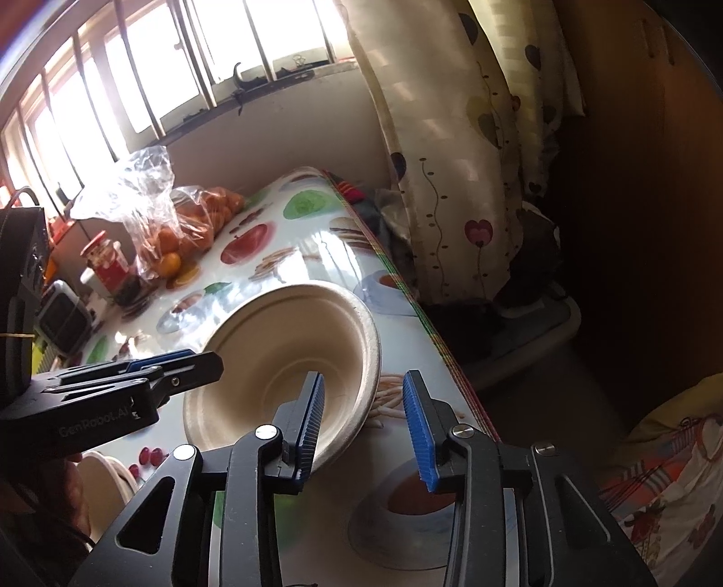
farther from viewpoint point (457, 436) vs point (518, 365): Point (518, 365).
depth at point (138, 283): 39 cm.
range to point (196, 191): 40 cm.
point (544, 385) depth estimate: 63 cm.
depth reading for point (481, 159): 30 cm.
